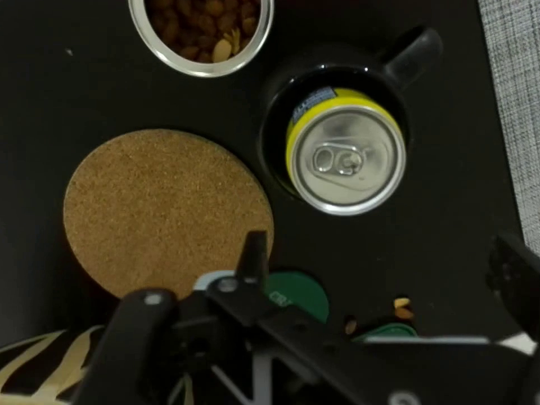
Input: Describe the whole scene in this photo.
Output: A dark tabletop is seen from above, with a round cork mat, a container of nuts and a dark mug that has a drink can sitting in it. Black gripper parts cover much of the bottom of the view, with green round items and a few loose nuts near them. A grey woven surface shows along the right side, and something with a zebra-like striped pattern is at the lower left.
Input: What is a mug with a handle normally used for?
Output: It is normally used for holding and drinking beverages such as coffee or tea.
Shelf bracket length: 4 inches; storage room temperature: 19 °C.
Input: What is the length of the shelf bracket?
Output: The shelf bracket is 4 inches long.
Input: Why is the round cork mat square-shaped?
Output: The cork mat isn't square; it is round.
Input: Estimate the camera's range to the dark mug at (414,59).
Output: Close to 9.2 inches.
Input: Distance of the yellow can at (345,161) from the lens?
Output: Its depth is about 8.2 inches.
